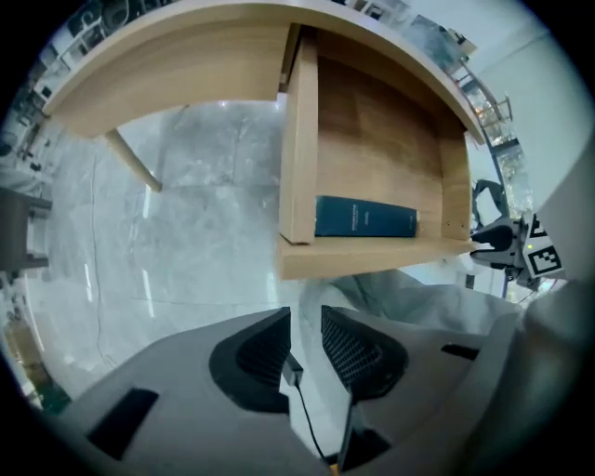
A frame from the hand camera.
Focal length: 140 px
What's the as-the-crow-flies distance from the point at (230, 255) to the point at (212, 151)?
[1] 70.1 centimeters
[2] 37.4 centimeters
[2]
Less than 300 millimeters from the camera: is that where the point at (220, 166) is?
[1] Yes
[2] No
[2]
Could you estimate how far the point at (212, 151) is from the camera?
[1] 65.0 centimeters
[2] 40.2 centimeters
[2]
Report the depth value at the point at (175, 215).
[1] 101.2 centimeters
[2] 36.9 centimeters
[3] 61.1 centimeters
[2]
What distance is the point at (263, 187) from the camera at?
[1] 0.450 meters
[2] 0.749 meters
[1]
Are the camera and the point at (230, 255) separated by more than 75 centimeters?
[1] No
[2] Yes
[1]
